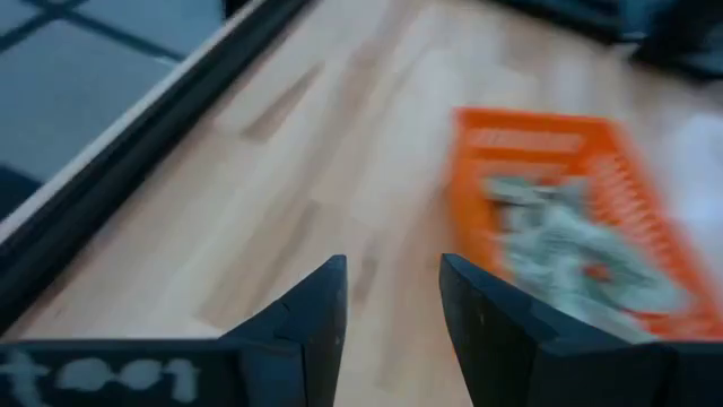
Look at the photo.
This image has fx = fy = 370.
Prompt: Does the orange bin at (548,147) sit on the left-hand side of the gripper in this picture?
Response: No.

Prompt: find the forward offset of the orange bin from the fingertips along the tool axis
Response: 15.1 centimeters.

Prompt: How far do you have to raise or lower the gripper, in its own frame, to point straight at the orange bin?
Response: Up: 0.9 centimeters.

